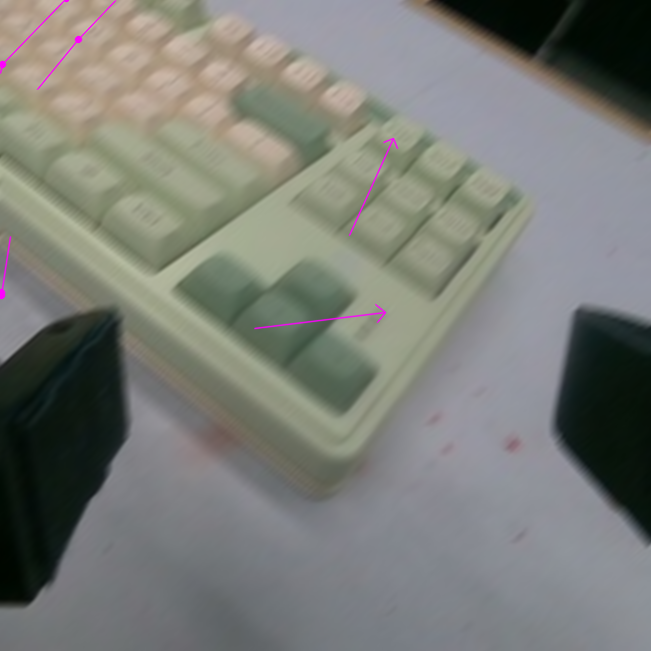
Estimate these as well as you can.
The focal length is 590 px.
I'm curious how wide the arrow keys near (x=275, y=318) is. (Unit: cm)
1.7 centimetres.
